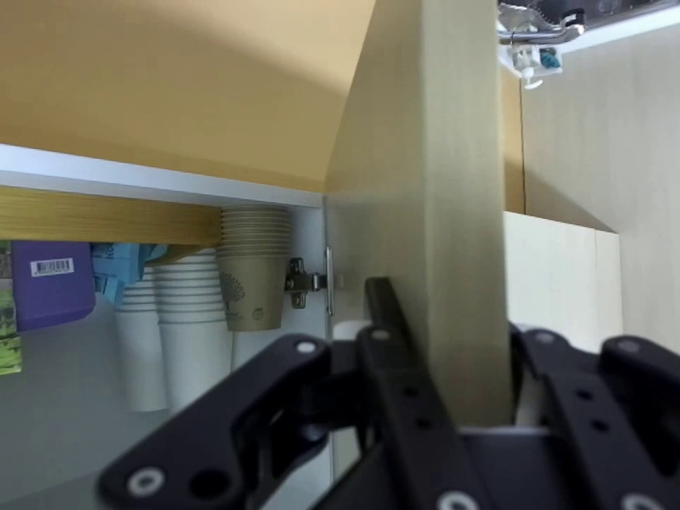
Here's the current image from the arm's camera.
Of point (x=338, y=27) and point (x=212, y=320), the more distant from the viewpoint is point (x=338, y=27).
Point (x=12, y=184) sits 12.8 inches from the camera.
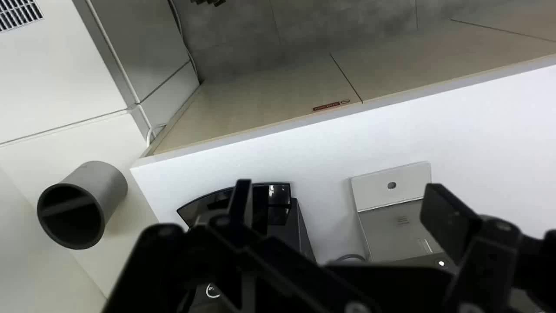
Of point (x=98, y=202) and point (x=228, y=51), the more distant from the viewpoint is point (x=228, y=51).
Point (x=489, y=231) sits 4.4 inches from the camera.
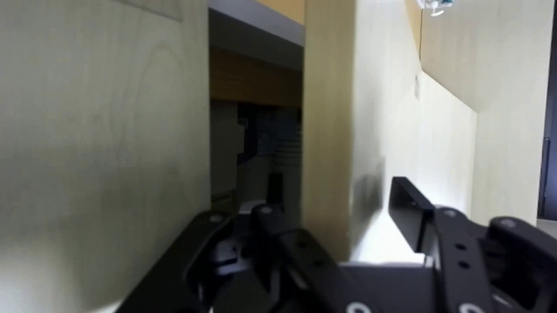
Of point (x=198, y=134) and point (x=68, y=129), the more distant from the viewpoint is point (x=198, y=134).
Point (x=328, y=91) sits 4.9 inches from the camera.
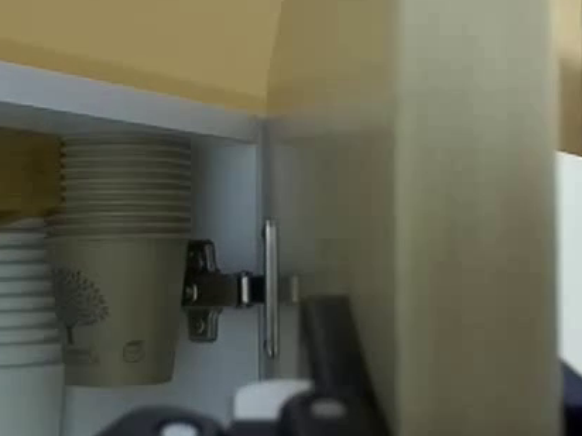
Of point (x=523, y=282) and point (x=113, y=148), the more distant from the viewpoint is point (x=113, y=148).
Point (x=33, y=270) sits 20.3 inches from the camera.
